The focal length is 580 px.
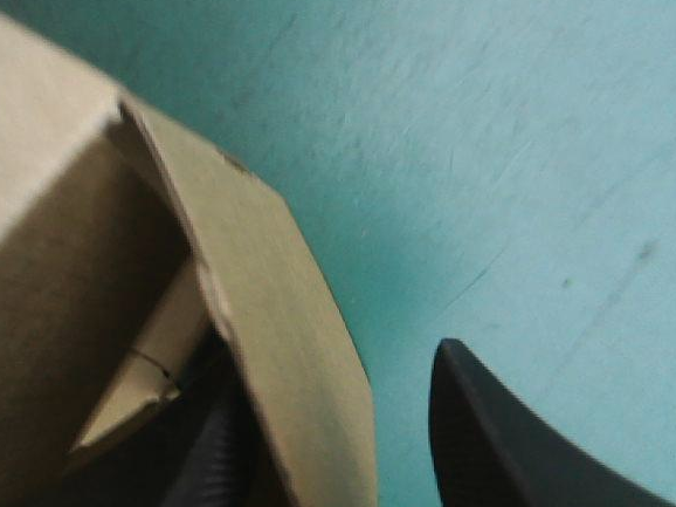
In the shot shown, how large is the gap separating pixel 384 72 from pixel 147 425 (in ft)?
0.685

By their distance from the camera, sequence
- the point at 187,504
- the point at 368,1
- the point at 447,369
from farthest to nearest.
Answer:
the point at 368,1 > the point at 447,369 > the point at 187,504

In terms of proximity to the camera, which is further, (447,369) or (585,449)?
(585,449)

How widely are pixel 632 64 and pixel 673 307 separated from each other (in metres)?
0.108

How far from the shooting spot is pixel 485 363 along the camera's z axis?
0.869ft

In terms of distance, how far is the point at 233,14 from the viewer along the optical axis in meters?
0.260

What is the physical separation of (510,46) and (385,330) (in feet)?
0.458

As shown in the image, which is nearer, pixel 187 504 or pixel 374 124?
pixel 187 504

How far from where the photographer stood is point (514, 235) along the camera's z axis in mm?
260

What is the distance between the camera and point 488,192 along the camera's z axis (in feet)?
0.850

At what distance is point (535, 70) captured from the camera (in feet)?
0.836

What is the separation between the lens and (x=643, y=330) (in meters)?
0.260

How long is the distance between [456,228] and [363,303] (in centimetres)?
5.4

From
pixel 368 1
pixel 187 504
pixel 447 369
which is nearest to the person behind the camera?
pixel 187 504

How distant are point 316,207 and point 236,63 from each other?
75 millimetres

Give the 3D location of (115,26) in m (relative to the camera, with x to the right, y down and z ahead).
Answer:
(-0.102, -0.104, 0.262)

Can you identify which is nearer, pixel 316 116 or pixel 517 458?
pixel 517 458

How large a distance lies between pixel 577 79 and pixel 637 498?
22.5cm

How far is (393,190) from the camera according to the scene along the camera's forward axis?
0.857 ft

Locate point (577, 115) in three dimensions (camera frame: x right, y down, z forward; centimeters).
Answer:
(10.6, -6.1, 25.5)

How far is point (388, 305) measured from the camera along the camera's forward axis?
265 mm

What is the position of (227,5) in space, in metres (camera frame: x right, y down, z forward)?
(-0.050, -0.113, 0.260)

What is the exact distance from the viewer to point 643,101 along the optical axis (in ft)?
0.831
